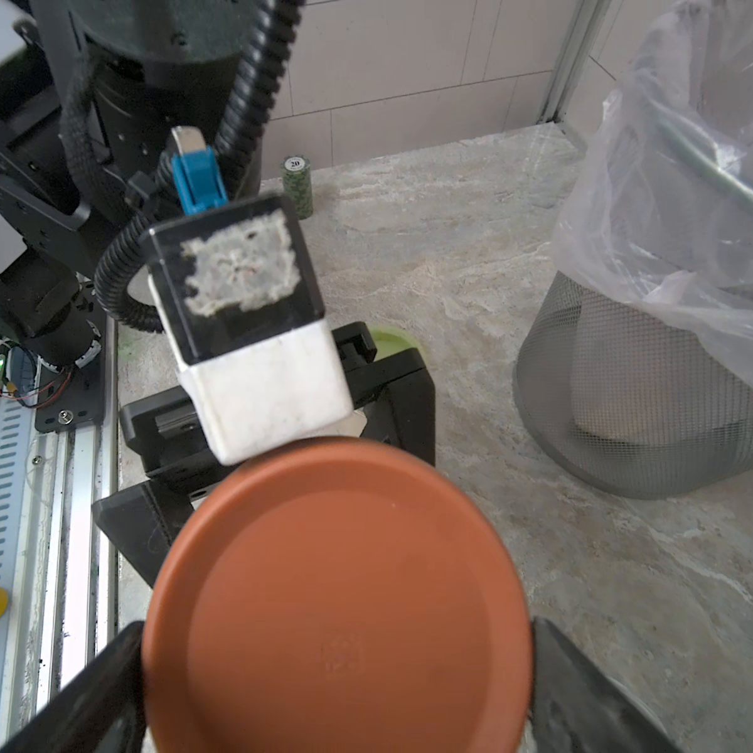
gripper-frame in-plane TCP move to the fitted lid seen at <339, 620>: Right: 2 millimetres; up: 12 millimetres
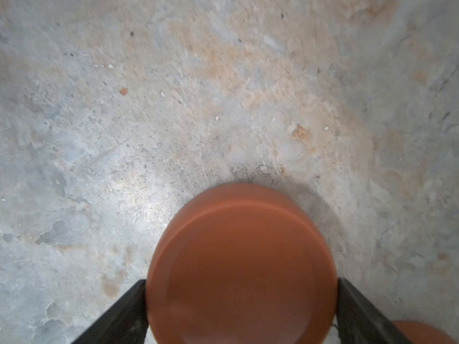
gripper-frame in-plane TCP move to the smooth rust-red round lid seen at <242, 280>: Right: 1 millimetre; up: 14 millimetres
